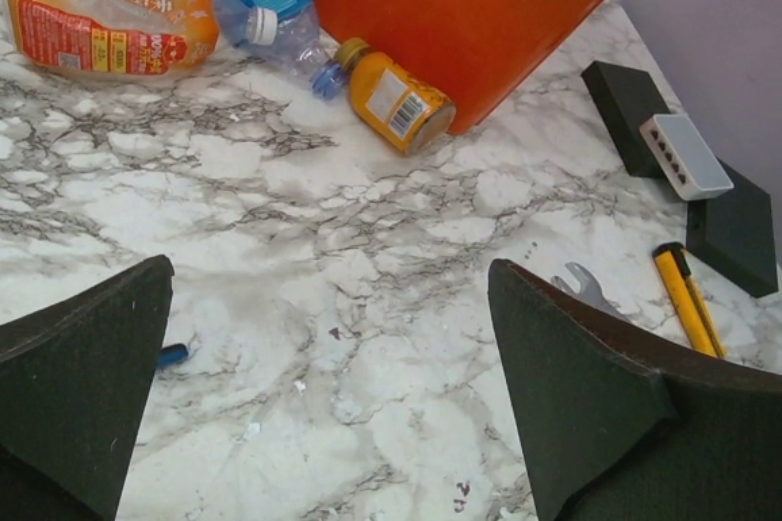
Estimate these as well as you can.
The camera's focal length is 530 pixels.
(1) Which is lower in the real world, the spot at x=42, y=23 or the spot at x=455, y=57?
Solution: Of the spot at x=42, y=23 and the spot at x=455, y=57, the spot at x=42, y=23 is lower.
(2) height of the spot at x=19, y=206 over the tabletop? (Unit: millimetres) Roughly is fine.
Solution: Measured up from the tabletop, the spot at x=19, y=206 is at 0 mm.
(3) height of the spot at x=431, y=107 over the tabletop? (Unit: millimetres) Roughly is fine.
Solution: The spot at x=431, y=107 is 64 mm above the tabletop.
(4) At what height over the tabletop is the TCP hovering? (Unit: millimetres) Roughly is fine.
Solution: The fingertips are 222 mm off the tabletop.
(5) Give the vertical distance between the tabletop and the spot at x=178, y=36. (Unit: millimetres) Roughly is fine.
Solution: Measured up from the tabletop, the spot at x=178, y=36 is at 55 mm.
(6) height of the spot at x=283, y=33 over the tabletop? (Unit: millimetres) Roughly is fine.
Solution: Measured up from the tabletop, the spot at x=283, y=33 is at 35 mm.
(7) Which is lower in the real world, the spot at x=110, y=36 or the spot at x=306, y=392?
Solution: Of the spot at x=110, y=36 and the spot at x=306, y=392, the spot at x=306, y=392 is lower.
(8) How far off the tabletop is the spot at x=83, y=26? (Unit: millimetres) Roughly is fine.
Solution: Relative to the tabletop, the height of the spot at x=83, y=26 is 58 mm.
